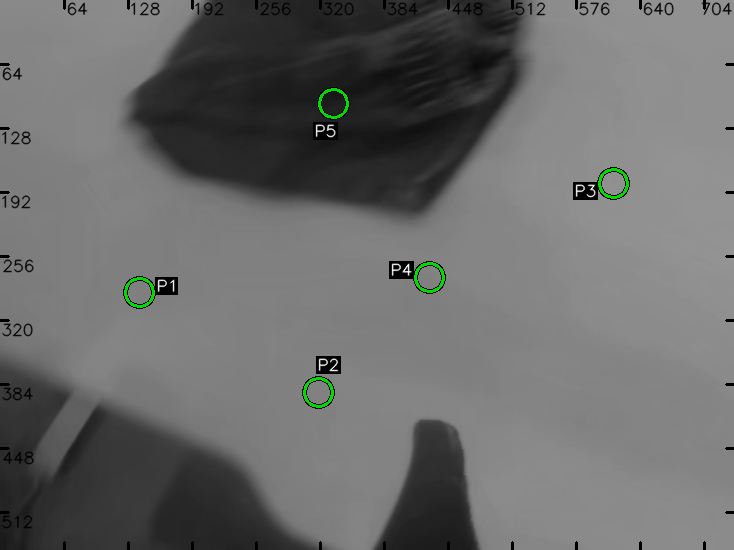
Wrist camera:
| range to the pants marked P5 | 51.7cm |
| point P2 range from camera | 45.1cm |
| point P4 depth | 48.5cm |
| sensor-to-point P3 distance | 50.8cm |
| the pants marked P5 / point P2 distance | 21.4cm |
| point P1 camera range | 50.5cm |
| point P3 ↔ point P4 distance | 15.3cm |
